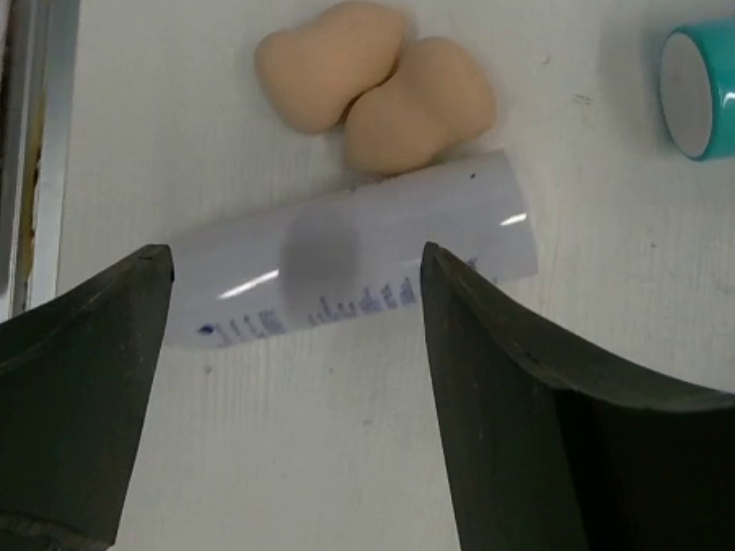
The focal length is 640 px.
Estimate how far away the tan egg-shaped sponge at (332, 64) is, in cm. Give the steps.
True size ≈ 5.4 cm
Opposite edges: (267, 97), (406, 28)
Size in pixels = √((406 - 267)² + (97 - 28)²) = 155 px
Distance from the camera = focal length × true size / size in pixels = 640 × 5.4 / 155 = 22.3 cm
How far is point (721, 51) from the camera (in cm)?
18.5
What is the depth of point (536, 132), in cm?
23.3
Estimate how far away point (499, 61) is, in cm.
23.6
